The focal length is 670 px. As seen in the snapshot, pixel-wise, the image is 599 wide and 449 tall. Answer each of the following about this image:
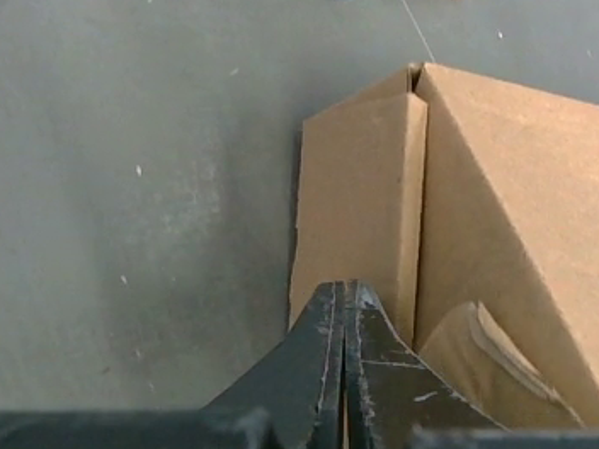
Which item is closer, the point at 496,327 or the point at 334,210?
the point at 496,327

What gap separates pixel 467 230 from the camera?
0.432 ft

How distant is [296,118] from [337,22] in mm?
34

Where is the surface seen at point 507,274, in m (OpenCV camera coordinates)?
(0.039, 0.009, 0.123)

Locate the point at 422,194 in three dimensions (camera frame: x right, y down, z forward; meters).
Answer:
(0.027, -0.006, 0.143)

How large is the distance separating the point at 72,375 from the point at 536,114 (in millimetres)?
127

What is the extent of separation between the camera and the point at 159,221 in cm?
17.4

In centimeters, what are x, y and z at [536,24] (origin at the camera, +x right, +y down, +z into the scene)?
(8.8, -7.4, 24.1)

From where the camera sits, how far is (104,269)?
16.7 centimetres

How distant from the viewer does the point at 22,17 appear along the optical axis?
6.35 inches

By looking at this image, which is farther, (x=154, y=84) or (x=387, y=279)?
(x=154, y=84)

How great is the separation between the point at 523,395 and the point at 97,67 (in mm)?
126

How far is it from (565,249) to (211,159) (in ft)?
0.313

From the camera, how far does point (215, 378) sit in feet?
0.585

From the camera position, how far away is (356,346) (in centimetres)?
10.4

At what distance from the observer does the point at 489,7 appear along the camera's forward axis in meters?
0.230

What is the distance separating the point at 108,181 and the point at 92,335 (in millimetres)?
38

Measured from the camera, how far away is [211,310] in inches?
7.04

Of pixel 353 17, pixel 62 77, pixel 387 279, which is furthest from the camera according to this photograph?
pixel 353 17

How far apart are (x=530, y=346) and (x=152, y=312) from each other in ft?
0.314

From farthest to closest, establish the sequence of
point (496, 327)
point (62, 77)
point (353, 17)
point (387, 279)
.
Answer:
1. point (353, 17)
2. point (62, 77)
3. point (387, 279)
4. point (496, 327)

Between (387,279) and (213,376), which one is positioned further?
(213,376)

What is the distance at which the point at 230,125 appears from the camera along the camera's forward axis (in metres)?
0.184
